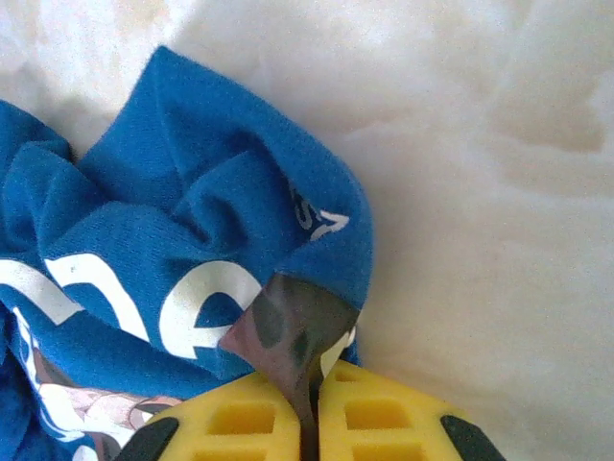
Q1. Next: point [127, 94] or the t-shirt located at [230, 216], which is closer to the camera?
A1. t-shirt located at [230, 216]

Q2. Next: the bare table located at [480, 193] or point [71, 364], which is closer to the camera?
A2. bare table located at [480, 193]

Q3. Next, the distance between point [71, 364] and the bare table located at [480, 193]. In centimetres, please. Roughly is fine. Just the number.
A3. 11

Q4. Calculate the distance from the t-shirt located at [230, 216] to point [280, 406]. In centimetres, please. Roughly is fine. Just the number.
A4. 4

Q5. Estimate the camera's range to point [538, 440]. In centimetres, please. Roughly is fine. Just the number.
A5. 7

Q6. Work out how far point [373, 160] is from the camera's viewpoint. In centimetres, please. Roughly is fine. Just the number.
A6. 7

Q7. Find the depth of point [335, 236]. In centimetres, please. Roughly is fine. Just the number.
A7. 7

